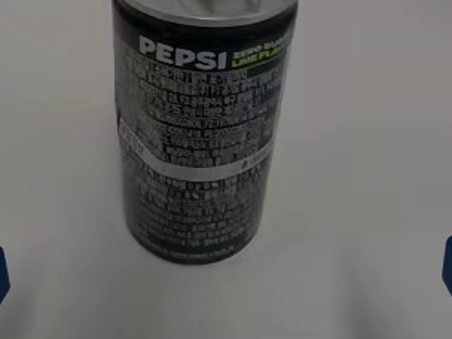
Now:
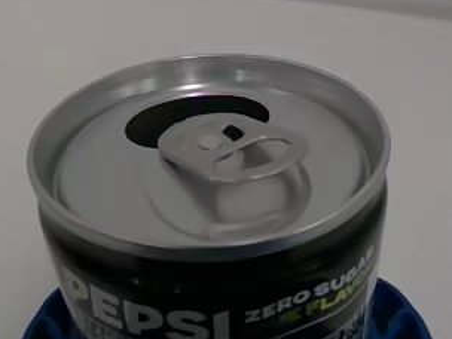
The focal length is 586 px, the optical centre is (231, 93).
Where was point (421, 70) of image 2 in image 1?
[390, 23]
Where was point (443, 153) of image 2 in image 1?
[406, 78]
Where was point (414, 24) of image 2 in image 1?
out of view
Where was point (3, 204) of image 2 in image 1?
[56, 105]
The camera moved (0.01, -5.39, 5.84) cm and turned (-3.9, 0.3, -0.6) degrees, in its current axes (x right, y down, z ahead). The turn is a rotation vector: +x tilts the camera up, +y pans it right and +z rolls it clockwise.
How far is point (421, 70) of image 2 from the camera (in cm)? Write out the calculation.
Match in image 1: (390, 23)
Lens distortion: small
Without the rotation = (390, 23) rotated by (3.9, -0.3, 0.6) degrees = (389, -16)
Parallax in y = -16 − 70 = -86 px
Pixels from centre = -16 − 93 = -109 px
Depth = (focal length × move down − pixels from centre × move ahead) ÷ parallax = (586 × (-5.39) − (-109) × 5.84) ÷ (-86) = (-3158.54 − (-636.56)) ÷ (-86) = -2521.98 ÷ (-86) = 29.3 cm
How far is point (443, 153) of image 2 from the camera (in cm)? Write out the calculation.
Match in image 1: (406, 78)
Lens distortion: small
Without the rotation = (406, 78) rotated by (3.9, -0.3, 0.6) degrees = (404, 40)
Parallax in y = 40 − 153 = -113 px
Pixels from centre = 40 − 93 = -53 px
Depth = (focal length × move down − pixels from centre × move ahead) ÷ parallax = (586 × (-5.39) − (-53) × 5.84) ÷ (-113) = (-3158.54 − (-309.52)) ÷ (-113) = -2849.02 ÷ (-113) = 25.2 cm
